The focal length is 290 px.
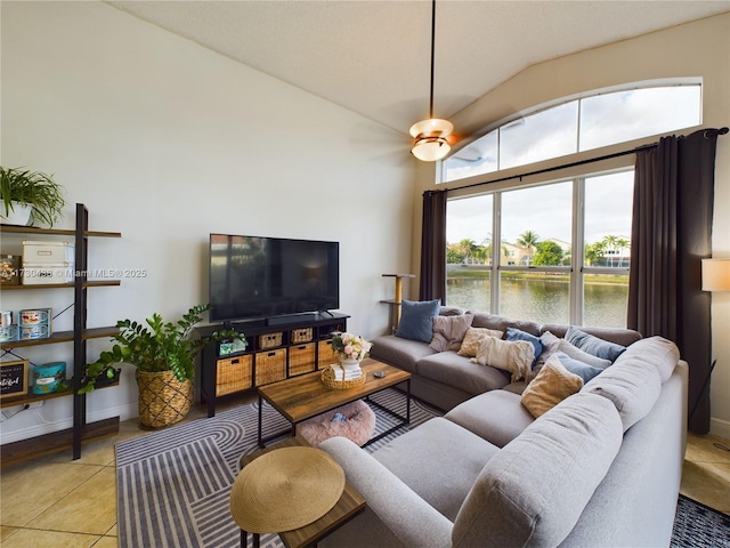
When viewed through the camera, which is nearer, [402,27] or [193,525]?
[193,525]

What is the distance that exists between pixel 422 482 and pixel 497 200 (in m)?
3.49

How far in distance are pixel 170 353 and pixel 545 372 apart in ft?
9.00

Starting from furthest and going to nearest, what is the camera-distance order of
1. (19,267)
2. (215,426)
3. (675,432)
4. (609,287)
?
(609,287)
(215,426)
(19,267)
(675,432)

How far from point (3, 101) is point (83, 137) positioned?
0.43m

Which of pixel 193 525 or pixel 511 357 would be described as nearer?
pixel 193 525

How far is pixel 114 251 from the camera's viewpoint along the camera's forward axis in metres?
2.41

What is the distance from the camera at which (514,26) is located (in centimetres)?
265

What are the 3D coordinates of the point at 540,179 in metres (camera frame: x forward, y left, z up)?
(3.30, -1.98, 1.06)

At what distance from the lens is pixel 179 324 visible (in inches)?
101

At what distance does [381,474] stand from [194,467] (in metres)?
1.57

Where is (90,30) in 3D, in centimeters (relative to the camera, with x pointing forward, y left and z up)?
(230, 216, 192)

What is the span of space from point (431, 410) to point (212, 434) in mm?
1845

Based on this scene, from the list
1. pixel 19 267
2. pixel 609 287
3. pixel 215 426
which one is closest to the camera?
pixel 19 267

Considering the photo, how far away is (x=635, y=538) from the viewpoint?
85 centimetres

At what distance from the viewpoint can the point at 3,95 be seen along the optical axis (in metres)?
2.04

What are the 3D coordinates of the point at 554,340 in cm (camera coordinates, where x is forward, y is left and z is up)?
(249, -162, -57)

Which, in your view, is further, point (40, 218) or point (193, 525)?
point (40, 218)

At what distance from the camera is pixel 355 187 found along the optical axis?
3.92 m

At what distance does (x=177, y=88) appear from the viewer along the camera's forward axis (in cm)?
266

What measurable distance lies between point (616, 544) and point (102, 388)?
120 inches

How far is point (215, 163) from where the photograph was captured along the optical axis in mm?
2850

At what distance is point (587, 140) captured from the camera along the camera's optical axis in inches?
119
